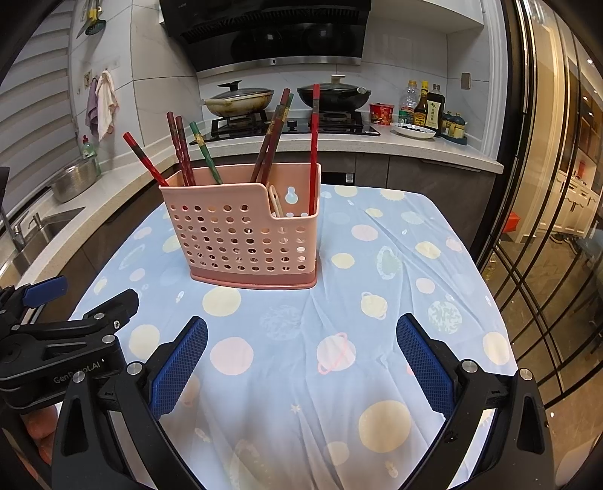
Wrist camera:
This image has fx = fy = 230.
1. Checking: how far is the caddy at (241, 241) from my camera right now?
25.6 cm
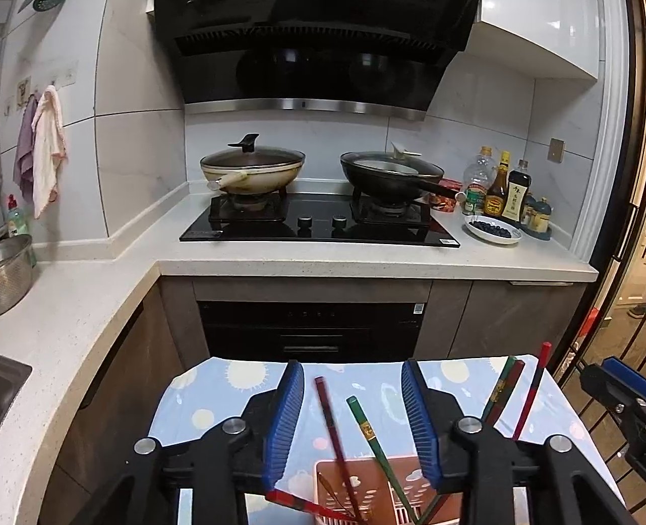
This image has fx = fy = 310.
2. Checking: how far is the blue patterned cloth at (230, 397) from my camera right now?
40.6 cm
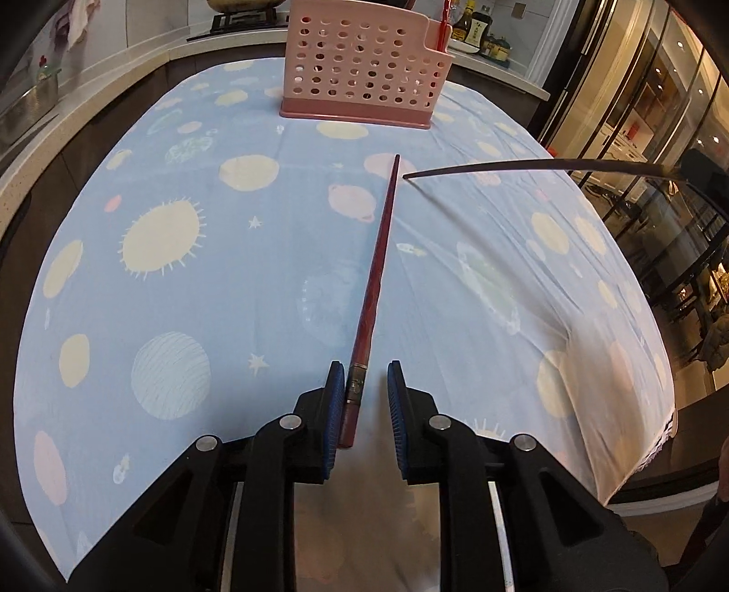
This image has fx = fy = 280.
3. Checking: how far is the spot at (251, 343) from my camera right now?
12.9 cm
